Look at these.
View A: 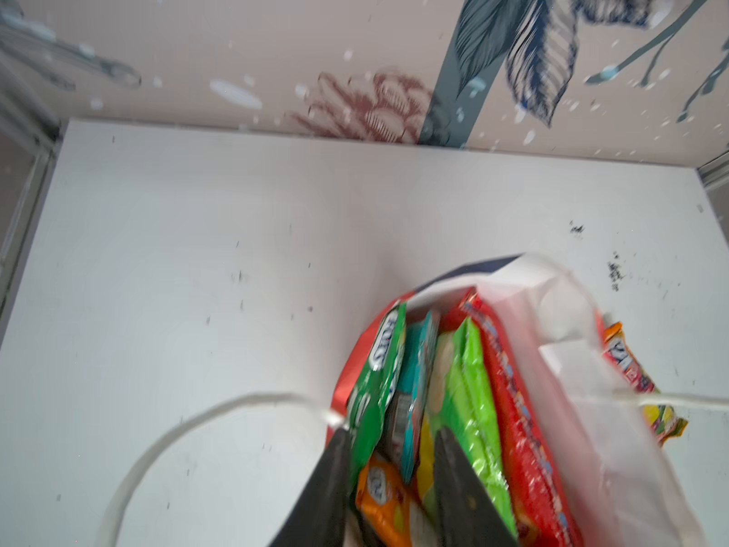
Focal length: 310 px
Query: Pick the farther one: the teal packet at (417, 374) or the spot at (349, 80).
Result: The spot at (349, 80)
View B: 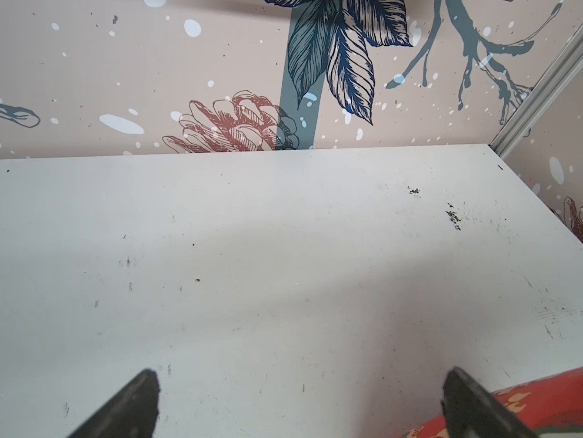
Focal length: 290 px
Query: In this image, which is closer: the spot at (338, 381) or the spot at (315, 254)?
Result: The spot at (338, 381)
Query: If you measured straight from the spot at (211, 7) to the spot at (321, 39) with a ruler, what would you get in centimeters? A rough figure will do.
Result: Approx. 18 centimeters
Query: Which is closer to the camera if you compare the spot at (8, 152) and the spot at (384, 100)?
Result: The spot at (8, 152)
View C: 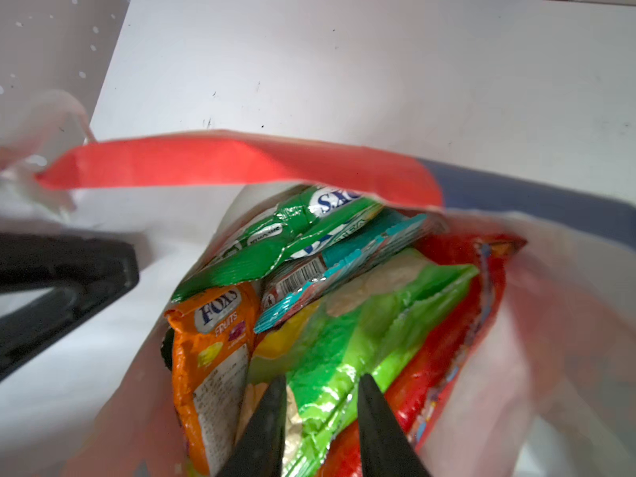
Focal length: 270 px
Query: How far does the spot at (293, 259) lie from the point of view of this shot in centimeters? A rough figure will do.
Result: Approx. 16 centimeters
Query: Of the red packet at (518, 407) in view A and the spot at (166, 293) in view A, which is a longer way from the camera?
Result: The spot at (166, 293) in view A
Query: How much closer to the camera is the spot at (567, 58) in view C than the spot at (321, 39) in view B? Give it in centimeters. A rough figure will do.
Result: 23 centimeters
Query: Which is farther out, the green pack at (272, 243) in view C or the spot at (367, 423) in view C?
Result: The green pack at (272, 243) in view C
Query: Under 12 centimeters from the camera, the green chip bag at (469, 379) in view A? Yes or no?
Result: No
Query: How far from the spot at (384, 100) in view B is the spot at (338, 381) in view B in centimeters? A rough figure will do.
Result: Approx. 52 centimeters
